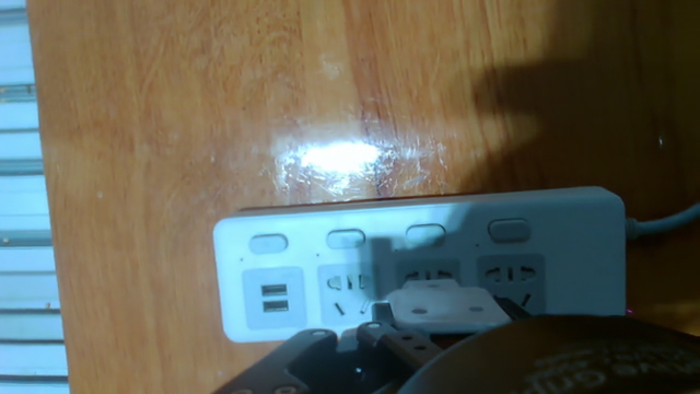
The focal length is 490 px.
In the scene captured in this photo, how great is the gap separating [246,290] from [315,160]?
8.3 cm

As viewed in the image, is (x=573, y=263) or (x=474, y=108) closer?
(x=573, y=263)

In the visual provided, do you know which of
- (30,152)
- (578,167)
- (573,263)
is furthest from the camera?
(30,152)

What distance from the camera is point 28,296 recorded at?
31.9 centimetres

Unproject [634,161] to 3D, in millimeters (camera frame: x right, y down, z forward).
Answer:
(153, -21, 274)

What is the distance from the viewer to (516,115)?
277 millimetres

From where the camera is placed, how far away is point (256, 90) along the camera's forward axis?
28.9 centimetres

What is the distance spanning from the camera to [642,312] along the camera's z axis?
0.28m

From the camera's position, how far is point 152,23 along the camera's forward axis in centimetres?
29.0

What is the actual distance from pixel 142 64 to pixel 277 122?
0.09m

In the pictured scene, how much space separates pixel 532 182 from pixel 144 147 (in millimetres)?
228

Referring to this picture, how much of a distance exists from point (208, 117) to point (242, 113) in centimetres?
2.1

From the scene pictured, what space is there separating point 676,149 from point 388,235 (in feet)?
0.54

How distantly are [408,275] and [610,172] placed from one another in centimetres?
12.7

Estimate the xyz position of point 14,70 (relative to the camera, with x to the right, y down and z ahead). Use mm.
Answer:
(-209, -78, 302)

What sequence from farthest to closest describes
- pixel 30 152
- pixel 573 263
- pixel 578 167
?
pixel 30 152, pixel 578 167, pixel 573 263

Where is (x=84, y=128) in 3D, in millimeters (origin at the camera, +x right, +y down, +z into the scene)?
(-165, -43, 301)

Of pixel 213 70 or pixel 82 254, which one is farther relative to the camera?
pixel 82 254

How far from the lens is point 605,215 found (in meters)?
0.25

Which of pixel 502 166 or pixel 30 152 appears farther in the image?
pixel 30 152

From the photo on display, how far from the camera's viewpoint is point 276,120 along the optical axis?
0.29m

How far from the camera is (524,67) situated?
10.76 inches

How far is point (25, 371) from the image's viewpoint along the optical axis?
1.068 ft
